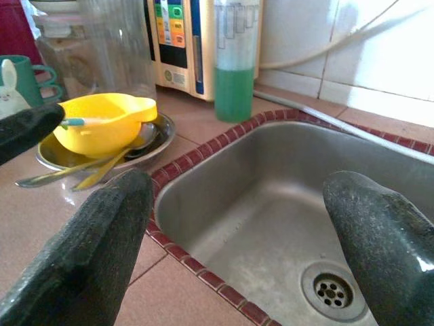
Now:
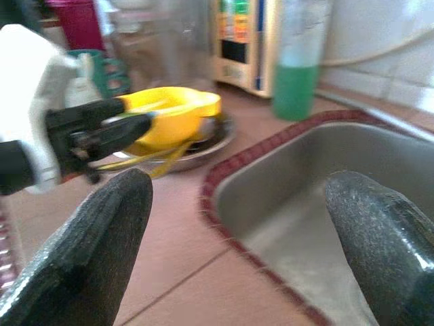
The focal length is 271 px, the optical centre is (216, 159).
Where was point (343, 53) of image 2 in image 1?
[277, 57]
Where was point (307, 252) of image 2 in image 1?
[257, 250]
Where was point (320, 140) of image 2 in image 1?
[262, 140]
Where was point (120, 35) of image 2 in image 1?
[49, 40]
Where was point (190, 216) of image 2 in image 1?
hidden
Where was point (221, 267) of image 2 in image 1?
[159, 274]
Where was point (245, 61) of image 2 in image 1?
[184, 65]
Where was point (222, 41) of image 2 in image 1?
[160, 46]
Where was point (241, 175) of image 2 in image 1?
[184, 179]
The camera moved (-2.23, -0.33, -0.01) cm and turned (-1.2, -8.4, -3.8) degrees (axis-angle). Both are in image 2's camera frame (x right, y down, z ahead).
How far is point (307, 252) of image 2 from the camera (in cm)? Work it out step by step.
In image 1: (257, 250)
Lens distortion: small
With the camera's turn undone = (257, 250) rotated by (1.2, 8.4, 3.8) degrees = (292, 250)
Parallax in x = 292 - 307 = -15 px
Pixels from centre = 292 - 216 = 76 px
Depth = (focal length × move right - pixels from centre × move ahead) / parallax = (271 × (-2.23) - 76 × (-0.01)) / (-15) = (-604.33 - (-0.76)) / (-15) = -603.57 / (-15) = 40.2 cm
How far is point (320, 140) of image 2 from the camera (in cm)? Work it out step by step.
In image 1: (262, 140)
Lens distortion: small
With the camera's turn undone = (262, 140) rotated by (1.2, 8.4, 3.8) degrees = (306, 138)
Parallax in x = 306 - 320 = -14 px
Pixels from centre = 306 - 216 = 90 px
Depth = (focal length × move right - pixels from centre × move ahead) / parallax = (271 × (-2.23) - 90 × (-0.01)) / (-14) = (-604.33 - (-0.9)) / (-14) = -603.43 / (-14) = 43.1 cm
